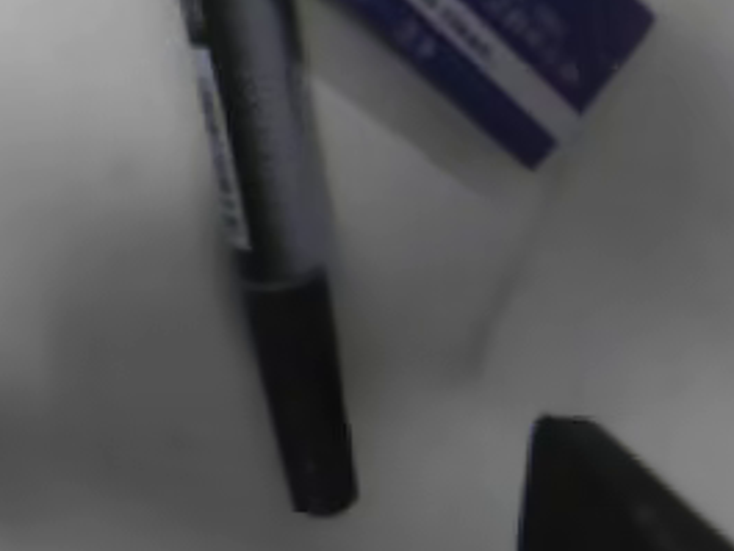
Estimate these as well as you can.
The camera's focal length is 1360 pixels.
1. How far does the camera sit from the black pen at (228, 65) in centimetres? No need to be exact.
Approx. 13cm.
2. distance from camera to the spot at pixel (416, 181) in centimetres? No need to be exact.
Approx. 14cm.
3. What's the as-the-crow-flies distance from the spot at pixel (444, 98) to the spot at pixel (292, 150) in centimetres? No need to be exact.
Approx. 2cm.
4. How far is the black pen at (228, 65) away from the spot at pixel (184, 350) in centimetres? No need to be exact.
Approx. 3cm.
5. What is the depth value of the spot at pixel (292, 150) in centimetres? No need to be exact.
Approx. 14cm.
